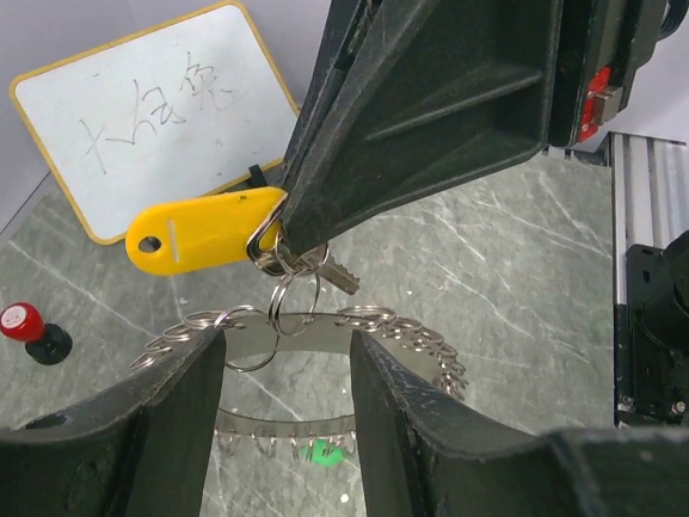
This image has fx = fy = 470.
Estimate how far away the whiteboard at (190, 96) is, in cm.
57.3
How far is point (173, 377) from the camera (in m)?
0.101
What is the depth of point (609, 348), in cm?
47.1
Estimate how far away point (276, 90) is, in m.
0.599
